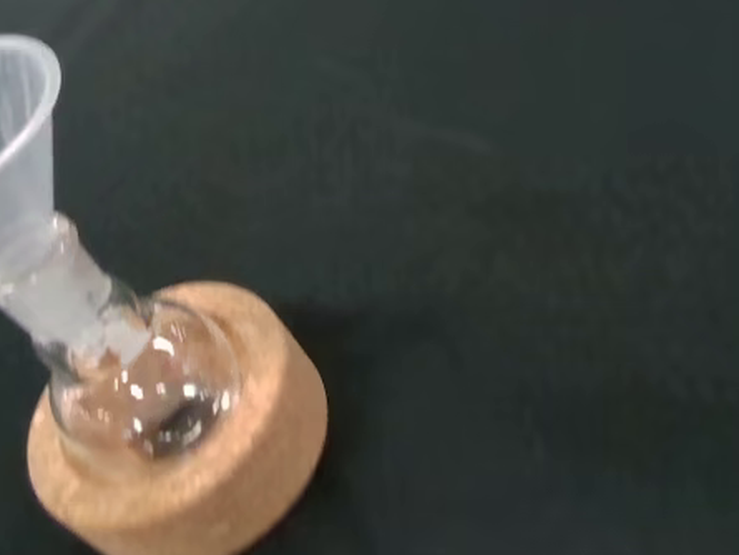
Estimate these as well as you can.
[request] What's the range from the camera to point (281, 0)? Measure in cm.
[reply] 45.7 cm
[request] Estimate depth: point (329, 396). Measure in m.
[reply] 0.302 m
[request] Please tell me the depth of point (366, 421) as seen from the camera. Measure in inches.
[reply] 11.5 in
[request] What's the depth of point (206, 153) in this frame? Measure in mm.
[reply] 401 mm
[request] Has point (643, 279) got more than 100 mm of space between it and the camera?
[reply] yep
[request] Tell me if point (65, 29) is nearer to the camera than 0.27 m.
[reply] nope
